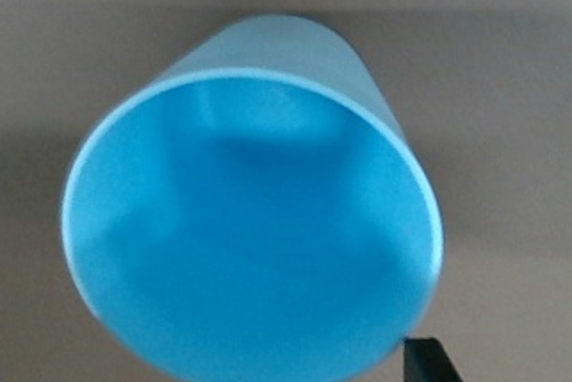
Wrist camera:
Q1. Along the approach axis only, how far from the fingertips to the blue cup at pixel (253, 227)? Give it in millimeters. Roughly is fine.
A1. Approximately 36 millimetres

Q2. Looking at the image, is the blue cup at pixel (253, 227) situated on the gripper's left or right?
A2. Right

